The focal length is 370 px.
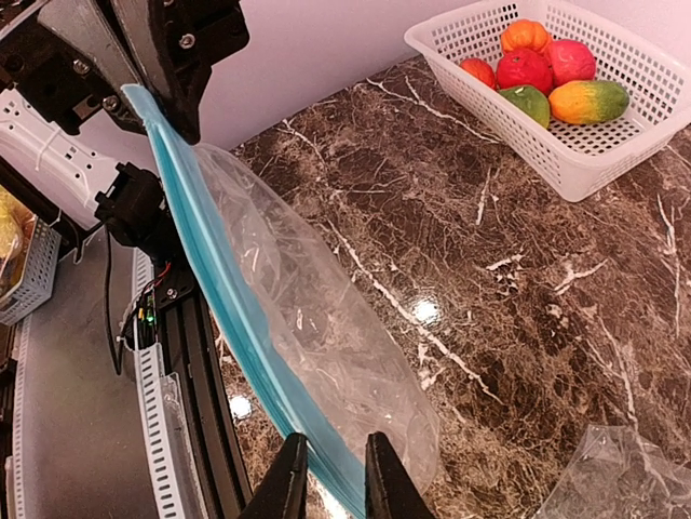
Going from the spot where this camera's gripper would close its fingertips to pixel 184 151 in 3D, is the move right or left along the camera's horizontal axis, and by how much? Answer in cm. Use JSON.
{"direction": "left", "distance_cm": 3.8}

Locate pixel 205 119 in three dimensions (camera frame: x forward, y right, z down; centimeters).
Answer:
(59.2, -22.8, -24.7)

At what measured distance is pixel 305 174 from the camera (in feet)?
1.65

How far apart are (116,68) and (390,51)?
2.084 feet

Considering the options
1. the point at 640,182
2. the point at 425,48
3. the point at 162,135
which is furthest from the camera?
the point at 425,48

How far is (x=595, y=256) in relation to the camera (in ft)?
1.00

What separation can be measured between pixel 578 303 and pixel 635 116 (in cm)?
29.3

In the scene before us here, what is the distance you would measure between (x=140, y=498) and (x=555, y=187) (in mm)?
576

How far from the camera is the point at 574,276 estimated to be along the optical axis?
30.5cm

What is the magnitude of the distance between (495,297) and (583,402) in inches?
5.08

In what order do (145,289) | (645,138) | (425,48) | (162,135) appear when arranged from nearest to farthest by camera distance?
1. (162,135)
2. (645,138)
3. (425,48)
4. (145,289)

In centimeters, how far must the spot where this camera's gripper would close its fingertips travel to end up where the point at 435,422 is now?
22.7

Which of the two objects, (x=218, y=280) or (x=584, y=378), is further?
(x=584, y=378)

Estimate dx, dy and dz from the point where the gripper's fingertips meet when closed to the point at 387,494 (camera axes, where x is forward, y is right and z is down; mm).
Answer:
(-30, 10, -5)

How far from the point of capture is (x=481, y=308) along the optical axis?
32.5cm

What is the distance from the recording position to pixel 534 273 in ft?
1.06

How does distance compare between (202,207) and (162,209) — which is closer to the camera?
(202,207)

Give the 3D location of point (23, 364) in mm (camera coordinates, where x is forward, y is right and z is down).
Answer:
(523, -608, 204)

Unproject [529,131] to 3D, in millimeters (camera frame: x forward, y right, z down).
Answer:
(285, 173, -114)

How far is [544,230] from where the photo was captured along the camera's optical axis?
0.34 metres

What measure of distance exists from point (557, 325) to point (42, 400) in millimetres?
733

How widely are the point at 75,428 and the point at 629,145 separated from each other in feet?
2.41

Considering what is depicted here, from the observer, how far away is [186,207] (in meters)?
0.08

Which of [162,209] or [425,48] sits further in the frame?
[162,209]

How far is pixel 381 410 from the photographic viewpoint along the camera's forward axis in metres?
0.30

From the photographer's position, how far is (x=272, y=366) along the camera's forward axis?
88mm

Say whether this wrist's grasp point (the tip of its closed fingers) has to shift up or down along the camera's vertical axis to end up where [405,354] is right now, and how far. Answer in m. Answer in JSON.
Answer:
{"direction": "down", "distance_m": 0.034}
